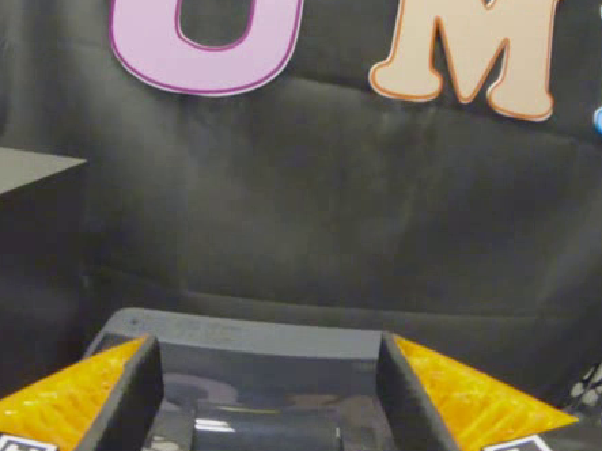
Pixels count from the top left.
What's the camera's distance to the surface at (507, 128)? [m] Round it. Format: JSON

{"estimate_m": 0.56}

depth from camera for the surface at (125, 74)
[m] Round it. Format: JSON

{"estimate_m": 0.50}

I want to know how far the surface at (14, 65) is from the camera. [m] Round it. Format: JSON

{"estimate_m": 0.48}

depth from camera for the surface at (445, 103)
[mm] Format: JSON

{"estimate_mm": 542}

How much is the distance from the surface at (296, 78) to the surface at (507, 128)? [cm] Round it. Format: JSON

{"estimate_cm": 31}

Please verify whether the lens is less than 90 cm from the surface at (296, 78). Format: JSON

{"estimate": true}

